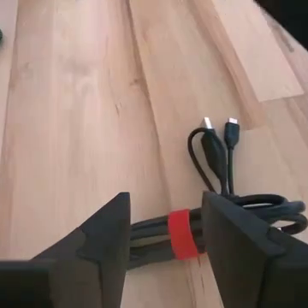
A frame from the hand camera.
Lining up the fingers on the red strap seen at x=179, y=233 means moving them 0.012 m to the right and 0.045 m down.
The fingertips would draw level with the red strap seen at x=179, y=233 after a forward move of 0.042 m.
